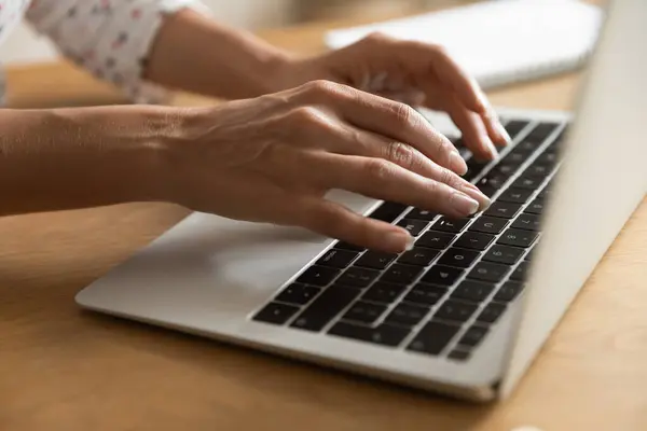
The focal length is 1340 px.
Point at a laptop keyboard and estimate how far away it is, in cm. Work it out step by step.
Position in the image: (438, 262)
Opposite edges: (291, 329), (556, 167)
Span in pixels = sqrt((556 - 291)^2 + (329 - 167)^2) = 311 px
Real span ≈ 17.0 cm
Depth = focal length * real span / span in pixels = 1340 * 17.0 / 311 = 73.2 cm
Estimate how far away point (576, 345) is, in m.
0.70
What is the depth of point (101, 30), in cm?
109.0
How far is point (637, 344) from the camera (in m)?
0.70
